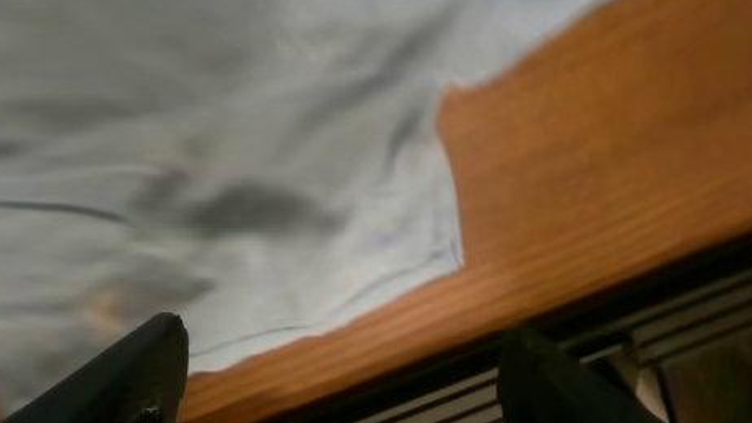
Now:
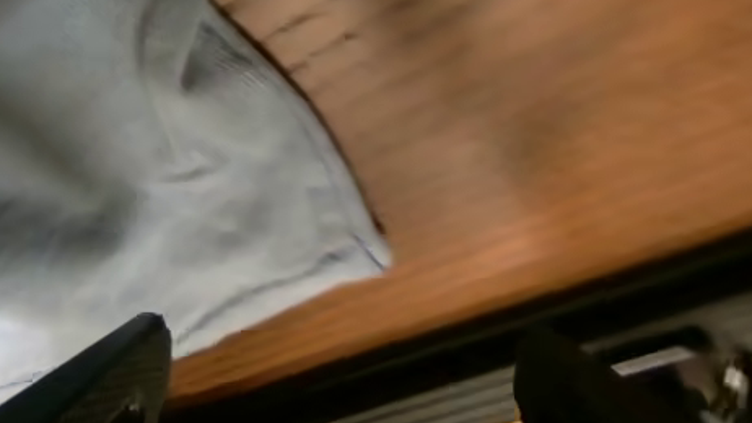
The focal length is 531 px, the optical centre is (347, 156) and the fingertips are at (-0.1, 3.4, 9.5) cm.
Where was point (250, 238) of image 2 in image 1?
[399, 237]
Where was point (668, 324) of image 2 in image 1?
[604, 329]
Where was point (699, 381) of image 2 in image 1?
[627, 372]
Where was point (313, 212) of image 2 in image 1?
[434, 224]
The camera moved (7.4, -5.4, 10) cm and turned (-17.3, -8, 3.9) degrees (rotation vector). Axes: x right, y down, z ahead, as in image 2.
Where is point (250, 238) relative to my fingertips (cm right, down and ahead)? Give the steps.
Match in image 1: (399, 237)
Lens distortion: small
With the camera's turn undone = (399, 237) rotated by (17.3, 8, -3.9) degrees = (476, 69)
Shift in x = 476 − 250 = 226 px
Pixels from centre = 476 − 347 = 129 px
Depth = (focal length × move right − pixels from centre × move ahead) ÷ shift = (531 × 7.4 − 129 × 10) ÷ 226 = (3929.4 − 1290) ÷ 226 = 2639.4 ÷ 226 = 11.7 cm
Right of the camera = (x − centre x) × depth ÷ focal length = (250 − 347) × 11.7 ÷ 531 = -2.1 cm
Down from the camera = (y − centre y) × depth ÷ focal length = (238 − 156) × 11.7 ÷ 531 = 1.8 cm
Offset = (right, down, depth) − fingertips = (-2.1, 1.8, 11.7) − (-0.1, 3.4, 9.5) = (-2.0, -1.6, 2.2) cm
If I closed now, would that point be between the fingertips? no
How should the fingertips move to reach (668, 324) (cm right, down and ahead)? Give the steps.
Match in image 1: (604, 329)
Lens distortion: small
With the camera's turn undone = (604, 329) rotated by (17.3, 8, -3.9) degrees = (694, 149)
Shift in y = 149 − 324 = -175 px
Pixels from centre = 149 − 156 = -7 px
Depth = (focal length × move down − pixels from centre × move ahead) ÷ shift = (531 × (-5.4) − (-7) × 10) ÷ (-175) = (-2867.4 − (-70)) ÷ (-175) = -2797.4 ÷ (-175) = 16.0 cm
Right of the camera = (x − centre x) × depth ÷ focal length = (668 − 347) × 16.0 ÷ 531 = 9.7 cm
Down from the camera = (y − centre y) × depth ÷ focal length = (324 − 156) × 16.0 ÷ 531 = 5.1 cm
Offset = (right, down, depth) − fingertips = (9.7, 5.1, 16.0) − (-0.1, 3.4, 9.5) = (9.8, 1.7, 6.5) cm
If I closed now, would that point be between the fingertips? no
